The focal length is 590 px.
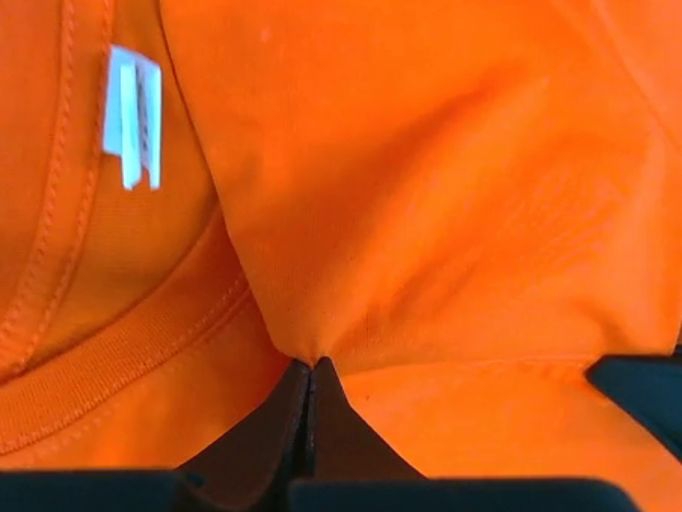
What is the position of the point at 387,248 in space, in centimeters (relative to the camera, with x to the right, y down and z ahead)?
(1.3, -0.2, 16.5)

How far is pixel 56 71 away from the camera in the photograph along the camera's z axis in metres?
0.14

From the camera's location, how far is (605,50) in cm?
18.6

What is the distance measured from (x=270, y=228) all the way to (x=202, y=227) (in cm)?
2.0

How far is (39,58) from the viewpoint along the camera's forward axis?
0.14 m

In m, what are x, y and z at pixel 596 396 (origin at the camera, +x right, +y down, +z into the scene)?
(0.104, 0.057, 0.236)

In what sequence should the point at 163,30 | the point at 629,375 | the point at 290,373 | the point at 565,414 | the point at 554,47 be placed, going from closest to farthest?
the point at 290,373, the point at 163,30, the point at 554,47, the point at 629,375, the point at 565,414

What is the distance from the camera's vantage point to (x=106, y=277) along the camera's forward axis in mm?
161

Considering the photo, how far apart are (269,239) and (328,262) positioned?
1.7 centimetres

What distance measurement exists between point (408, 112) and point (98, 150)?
0.08 metres

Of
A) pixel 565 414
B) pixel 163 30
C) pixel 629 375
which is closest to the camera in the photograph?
pixel 163 30

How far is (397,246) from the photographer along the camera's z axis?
0.548ft

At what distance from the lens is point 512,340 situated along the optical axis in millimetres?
192

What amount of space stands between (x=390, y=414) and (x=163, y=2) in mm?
144

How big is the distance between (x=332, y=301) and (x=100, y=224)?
0.214 ft

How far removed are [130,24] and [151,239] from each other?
0.05 m

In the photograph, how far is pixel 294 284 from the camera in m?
0.16

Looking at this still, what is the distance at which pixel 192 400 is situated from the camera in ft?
0.58

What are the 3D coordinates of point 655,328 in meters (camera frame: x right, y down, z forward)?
(0.111, 0.026, 0.207)

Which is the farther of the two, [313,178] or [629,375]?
[629,375]

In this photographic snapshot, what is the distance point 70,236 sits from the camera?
154mm

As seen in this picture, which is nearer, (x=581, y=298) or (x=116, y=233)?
(x=116, y=233)

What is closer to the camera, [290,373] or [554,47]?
[290,373]
